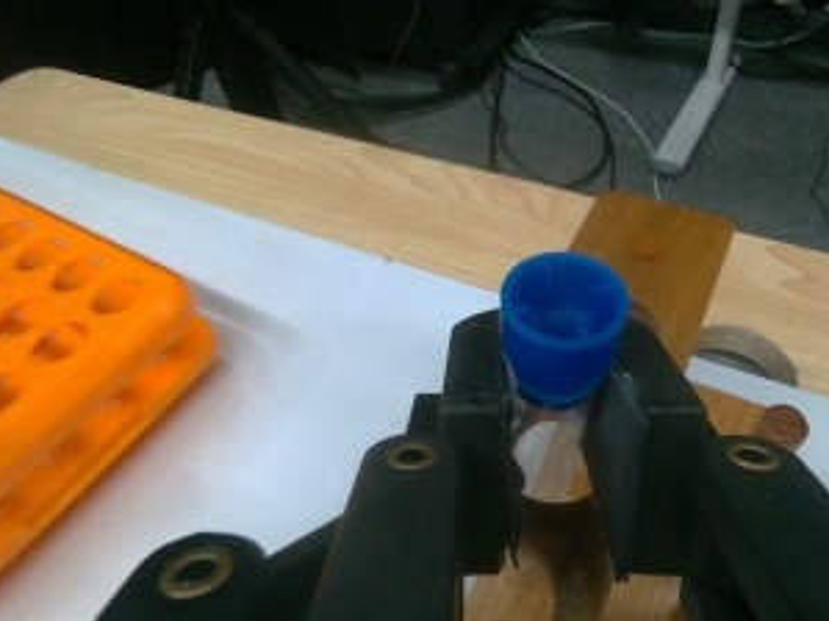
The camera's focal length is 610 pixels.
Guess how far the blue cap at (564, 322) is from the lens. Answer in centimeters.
7.9 cm
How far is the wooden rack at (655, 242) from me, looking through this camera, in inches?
5.7 in
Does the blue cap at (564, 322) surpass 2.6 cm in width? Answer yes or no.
no
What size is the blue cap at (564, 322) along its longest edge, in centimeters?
2.1 cm
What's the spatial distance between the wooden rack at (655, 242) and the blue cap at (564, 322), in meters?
0.076 m
